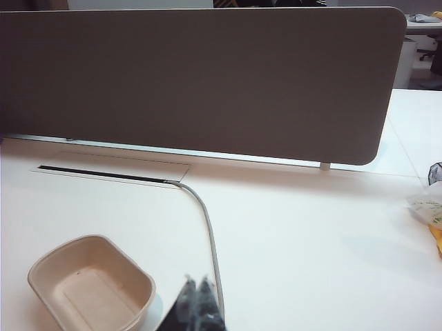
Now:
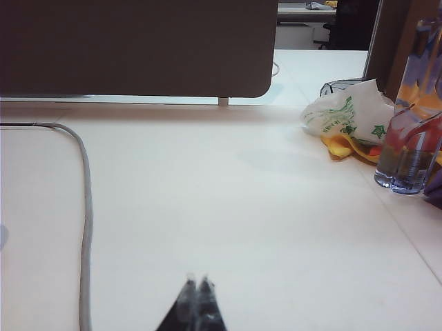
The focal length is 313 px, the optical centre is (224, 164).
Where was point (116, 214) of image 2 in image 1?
[240, 297]
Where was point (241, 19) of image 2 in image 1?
[353, 101]
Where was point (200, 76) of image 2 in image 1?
[306, 145]
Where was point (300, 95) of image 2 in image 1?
[406, 159]
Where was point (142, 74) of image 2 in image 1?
[253, 140]
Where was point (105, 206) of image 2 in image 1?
[230, 286]
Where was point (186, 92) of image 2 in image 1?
[291, 157]
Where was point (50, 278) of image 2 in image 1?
out of view
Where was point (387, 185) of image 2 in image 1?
out of view
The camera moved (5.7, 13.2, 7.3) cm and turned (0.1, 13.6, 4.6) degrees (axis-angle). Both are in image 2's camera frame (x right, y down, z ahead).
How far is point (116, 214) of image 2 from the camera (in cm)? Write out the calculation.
Same point in image 1: (240, 297)
Lens distortion: small
Without the rotation = (240, 297) rotated by (-0.1, -13.6, -4.6) degrees = (176, 301)
Parallax in y = 301 - 214 = 87 px
Pixels from centre = 301 - 164 = 137 px
Depth = (focal length * move down - pixels from centre * move ahead) / parallax = (313 * 13.2 - 137 * 7.3) / 87 = (4131.6 - 1000.1) / 87 = 3131.5 / 87 = 36.0 cm
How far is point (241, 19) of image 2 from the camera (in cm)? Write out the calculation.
Same point in image 1: (353, 101)
Lens distortion: small
Without the rotation = (353, 101) rotated by (-0.1, -13.6, -4.6) degrees = (268, 99)
Parallax in y = 99 - 19 = 80 px
Pixels from centre = 99 - 164 = -65 px
Depth = (focal length * move down - pixels from centre * move ahead) / parallax = (313 * 13.2 - (-65) * 7.3) / 80 = (4131.6 - (-474.5)) / 80 = 4606.1 / 80 = 57.6 cm
